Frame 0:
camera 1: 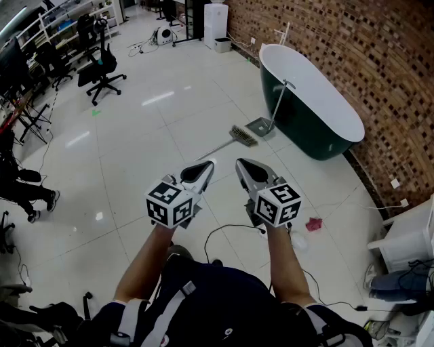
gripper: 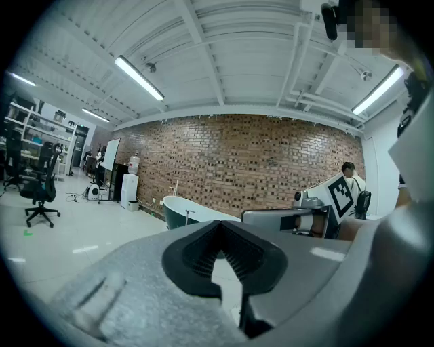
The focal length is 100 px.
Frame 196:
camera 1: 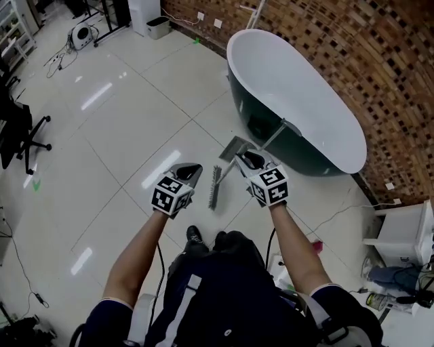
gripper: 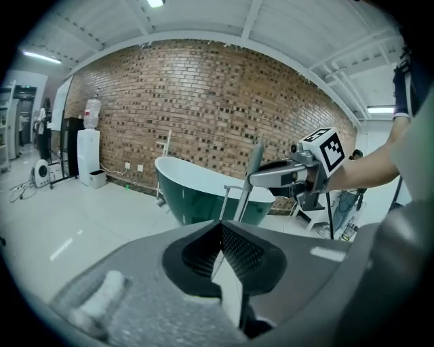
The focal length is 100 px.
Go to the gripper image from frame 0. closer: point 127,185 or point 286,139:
point 286,139
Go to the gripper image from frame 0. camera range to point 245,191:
168 centimetres
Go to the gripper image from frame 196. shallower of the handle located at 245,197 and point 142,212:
the handle located at 245,197
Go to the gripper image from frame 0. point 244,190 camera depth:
169 centimetres
